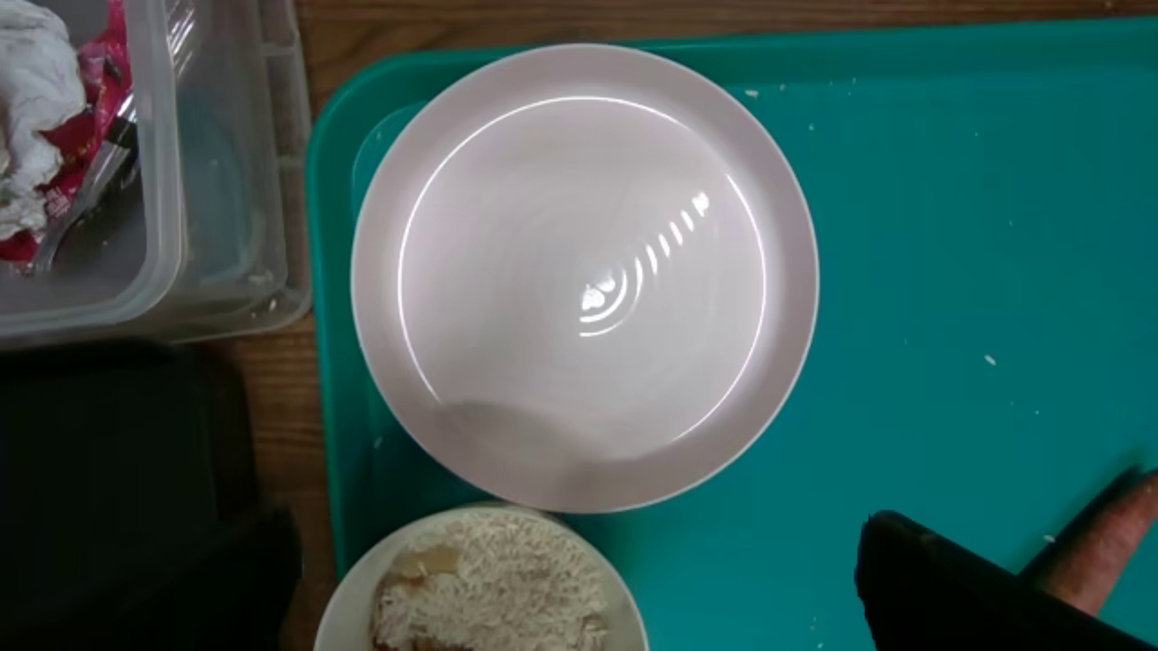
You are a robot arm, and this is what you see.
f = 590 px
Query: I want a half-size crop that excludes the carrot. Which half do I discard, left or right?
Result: right
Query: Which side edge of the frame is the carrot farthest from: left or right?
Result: left
